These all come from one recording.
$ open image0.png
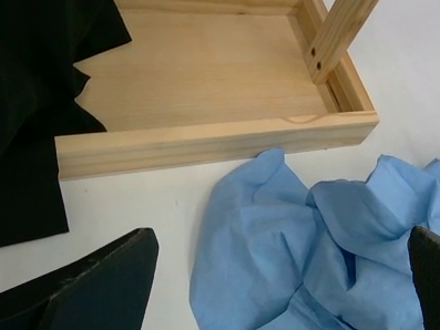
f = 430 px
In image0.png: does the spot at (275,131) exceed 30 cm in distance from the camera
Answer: Yes.
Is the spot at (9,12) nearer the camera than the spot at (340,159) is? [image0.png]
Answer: Yes.
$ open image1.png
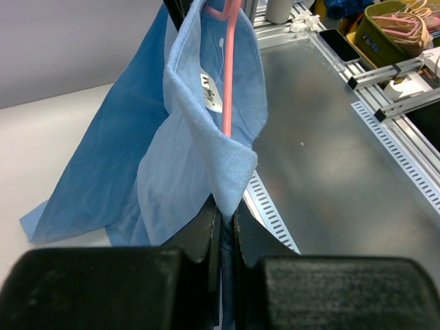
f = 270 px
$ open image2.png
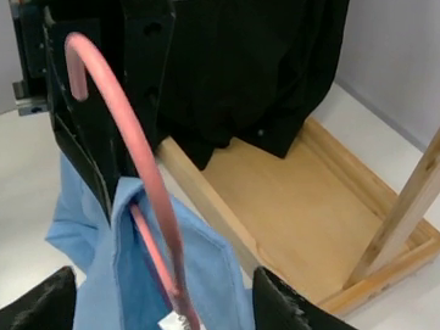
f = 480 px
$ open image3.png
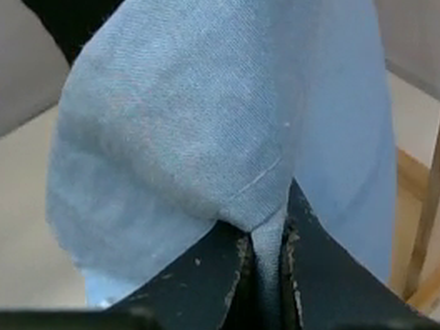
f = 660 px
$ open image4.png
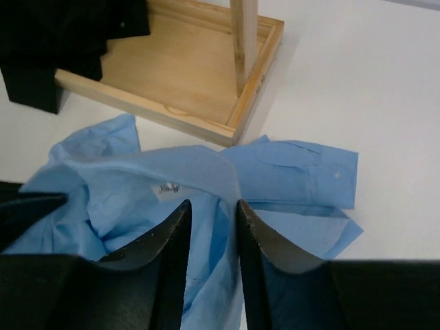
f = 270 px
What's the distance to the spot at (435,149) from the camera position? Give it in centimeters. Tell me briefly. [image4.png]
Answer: The spot at (435,149) sits about 42.0 cm away.
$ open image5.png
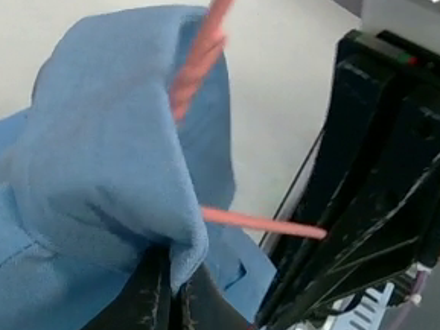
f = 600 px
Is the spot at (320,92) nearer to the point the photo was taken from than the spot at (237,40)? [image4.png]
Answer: No.
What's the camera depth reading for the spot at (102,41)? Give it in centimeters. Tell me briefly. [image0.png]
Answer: 50.8 cm.
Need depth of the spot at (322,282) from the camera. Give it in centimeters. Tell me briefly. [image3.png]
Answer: Depth: 8.7 cm.
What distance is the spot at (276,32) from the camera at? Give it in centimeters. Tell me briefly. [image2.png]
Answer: Estimated at 68.1 cm.
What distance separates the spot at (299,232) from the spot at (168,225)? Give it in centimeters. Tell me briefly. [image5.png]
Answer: Roughly 13.1 cm.
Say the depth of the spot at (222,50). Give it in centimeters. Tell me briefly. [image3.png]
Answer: Close to 10.1 cm.
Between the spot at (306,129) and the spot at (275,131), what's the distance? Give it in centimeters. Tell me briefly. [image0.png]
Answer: Roughly 3.9 cm.
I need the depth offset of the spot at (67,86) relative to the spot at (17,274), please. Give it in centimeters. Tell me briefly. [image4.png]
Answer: by 46.9 cm
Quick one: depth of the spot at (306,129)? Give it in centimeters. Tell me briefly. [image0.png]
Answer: Estimated at 46.7 cm.
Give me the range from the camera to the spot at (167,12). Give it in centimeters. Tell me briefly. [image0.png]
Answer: 56.8 cm, roughly.
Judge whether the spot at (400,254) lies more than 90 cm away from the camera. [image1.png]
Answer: No.
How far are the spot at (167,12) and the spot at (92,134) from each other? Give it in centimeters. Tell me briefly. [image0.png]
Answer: That's roughly 23.9 cm.
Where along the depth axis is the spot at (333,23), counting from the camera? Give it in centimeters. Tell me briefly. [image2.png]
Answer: Its depth is about 77.5 cm.
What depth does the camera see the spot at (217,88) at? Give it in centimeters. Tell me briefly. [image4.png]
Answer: I'd estimate 49.1 cm.
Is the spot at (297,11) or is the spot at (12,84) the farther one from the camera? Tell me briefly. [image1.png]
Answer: The spot at (297,11), by depth.
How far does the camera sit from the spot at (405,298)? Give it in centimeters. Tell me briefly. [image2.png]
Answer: About 64.0 cm from the camera.
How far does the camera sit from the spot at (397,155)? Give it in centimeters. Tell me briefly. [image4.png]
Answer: It's about 42.4 cm away.
